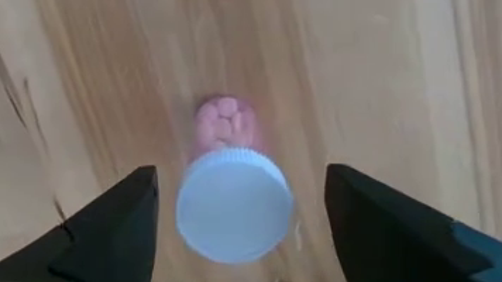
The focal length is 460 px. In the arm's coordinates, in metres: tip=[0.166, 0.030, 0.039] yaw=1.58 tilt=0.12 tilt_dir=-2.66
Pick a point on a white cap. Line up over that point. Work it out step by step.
White cap: pixel (233, 200)
Spot straight below the gripper: (250, 182)
Offset right in the picture ≈ -0.005 m
Offset up in the picture ≈ 0.000 m
Picture right, in the arm's axes = (cos(yaw), sin(yaw)) = (cos(1.58), sin(1.58)) = (-0.009, 1.000)
Picture up, in the arm's axes = (-sin(yaw), cos(yaw)) = (-1.000, -0.009)
Move = offset right · picture right + offset up · picture up = -0.005 · (-0.009, 1.000) + 0.000 · (-1.000, -0.009) = (0.000, -0.005) m
New position = tip + move = (0.166, 0.030) + (0.000, -0.005) = (0.166, 0.025) m
Length of the move = √(0.000² + (-0.005)²) = 0.005 m
Lined up before moving (within 0.02 m)? 0.005 < 0.02, so yes
